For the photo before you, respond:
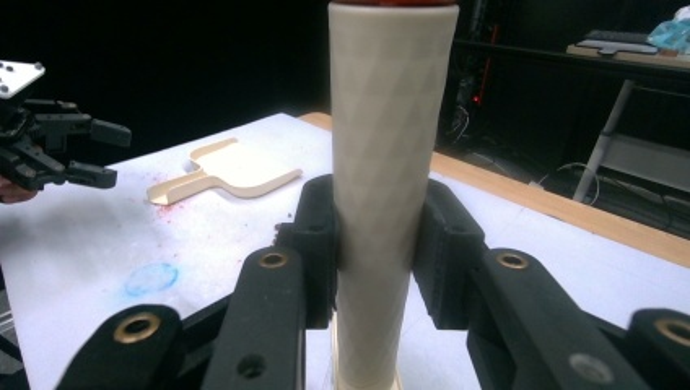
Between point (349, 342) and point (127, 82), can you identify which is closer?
point (349, 342)

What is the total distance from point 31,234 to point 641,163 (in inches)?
72.72

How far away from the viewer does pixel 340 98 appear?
7.4 centimetres

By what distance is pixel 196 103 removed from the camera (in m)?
1.283

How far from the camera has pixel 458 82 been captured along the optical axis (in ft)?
6.167

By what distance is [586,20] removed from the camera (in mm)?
1521

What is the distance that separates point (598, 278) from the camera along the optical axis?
13.87 inches

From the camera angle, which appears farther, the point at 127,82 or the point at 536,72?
the point at 536,72

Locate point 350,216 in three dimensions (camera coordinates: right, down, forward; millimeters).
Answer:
(2, 5, 85)

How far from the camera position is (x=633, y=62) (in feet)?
2.924

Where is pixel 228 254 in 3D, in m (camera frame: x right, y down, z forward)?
(-0.125, 0.065, 0.383)

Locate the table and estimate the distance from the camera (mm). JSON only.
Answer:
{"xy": [96, 236], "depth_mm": 407}

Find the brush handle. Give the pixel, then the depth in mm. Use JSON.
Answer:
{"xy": [388, 163], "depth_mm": 76}

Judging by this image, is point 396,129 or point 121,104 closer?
point 396,129

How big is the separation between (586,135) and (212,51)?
1575 mm

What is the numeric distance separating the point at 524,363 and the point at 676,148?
1.756 m

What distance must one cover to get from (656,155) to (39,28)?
2.035 meters

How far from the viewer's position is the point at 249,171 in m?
0.542

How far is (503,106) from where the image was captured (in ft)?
6.132
